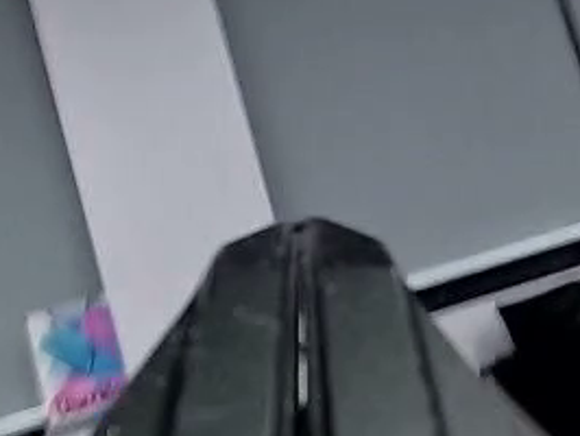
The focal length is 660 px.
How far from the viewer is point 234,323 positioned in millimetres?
69

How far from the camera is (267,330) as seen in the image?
6.8 centimetres

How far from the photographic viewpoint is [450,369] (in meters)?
0.065

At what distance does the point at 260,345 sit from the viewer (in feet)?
0.219

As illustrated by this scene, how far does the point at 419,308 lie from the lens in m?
0.070
